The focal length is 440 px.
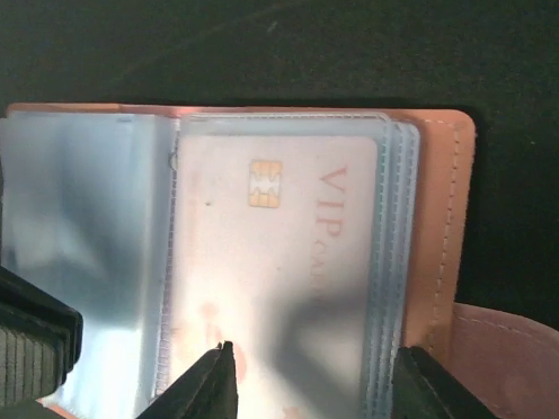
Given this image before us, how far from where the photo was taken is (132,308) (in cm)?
12.8

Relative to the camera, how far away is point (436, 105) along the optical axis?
0.10 metres

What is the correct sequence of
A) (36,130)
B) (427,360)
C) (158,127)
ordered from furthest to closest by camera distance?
(36,130) → (158,127) → (427,360)

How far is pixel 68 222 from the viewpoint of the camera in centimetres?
14.3

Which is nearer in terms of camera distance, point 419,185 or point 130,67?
point 419,185

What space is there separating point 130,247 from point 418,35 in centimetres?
9.5

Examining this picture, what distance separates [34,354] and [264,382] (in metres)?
0.05

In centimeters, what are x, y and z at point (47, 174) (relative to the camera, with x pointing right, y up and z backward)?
(-7.5, 1.1, -14.7)

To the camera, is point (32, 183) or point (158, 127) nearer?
point (158, 127)

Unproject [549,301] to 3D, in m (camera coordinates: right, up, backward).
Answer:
(0.054, -0.018, -0.085)

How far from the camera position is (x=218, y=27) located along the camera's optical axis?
127 millimetres

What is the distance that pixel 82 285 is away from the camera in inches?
5.50

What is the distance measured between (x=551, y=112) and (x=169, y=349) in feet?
0.36

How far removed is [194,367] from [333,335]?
0.03m

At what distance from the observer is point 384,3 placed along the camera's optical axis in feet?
0.34

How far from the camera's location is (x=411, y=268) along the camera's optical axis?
92 mm

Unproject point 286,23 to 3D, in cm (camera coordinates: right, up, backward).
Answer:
(0.2, 4.9, -11.6)

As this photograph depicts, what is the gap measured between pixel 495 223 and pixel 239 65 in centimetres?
7.8

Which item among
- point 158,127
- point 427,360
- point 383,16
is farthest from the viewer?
point 158,127

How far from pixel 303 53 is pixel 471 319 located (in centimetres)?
7.5

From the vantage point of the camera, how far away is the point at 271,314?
0.11m

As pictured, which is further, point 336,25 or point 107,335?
point 107,335

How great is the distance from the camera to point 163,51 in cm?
13.7
